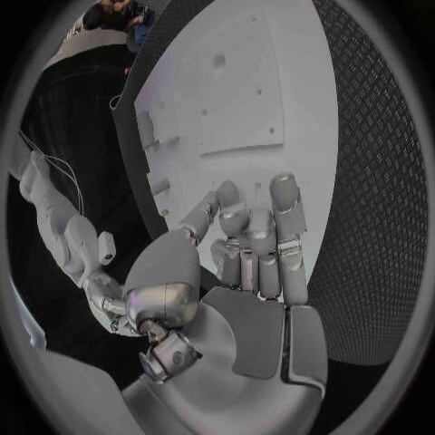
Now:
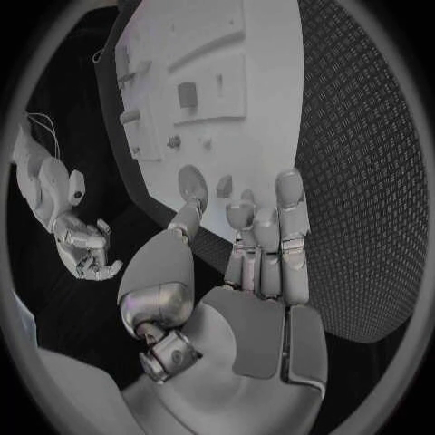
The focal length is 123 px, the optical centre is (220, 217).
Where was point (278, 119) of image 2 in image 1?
[308, 222]
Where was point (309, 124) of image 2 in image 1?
[332, 225]
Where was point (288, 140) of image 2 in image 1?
[314, 237]
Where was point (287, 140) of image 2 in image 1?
[314, 237]
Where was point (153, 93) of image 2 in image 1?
[183, 168]
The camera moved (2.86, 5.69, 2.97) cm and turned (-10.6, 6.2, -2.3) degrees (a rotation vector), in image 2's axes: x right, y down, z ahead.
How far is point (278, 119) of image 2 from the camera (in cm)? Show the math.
Same point in image 1: (308, 222)
Lens distortion: too large to triangulate
Depth by eye ≈ 9.0 cm
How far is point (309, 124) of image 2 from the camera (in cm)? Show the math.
Same point in image 1: (332, 225)
Lens distortion: too large to triangulate
Depth by eye ≈ 7.9 cm
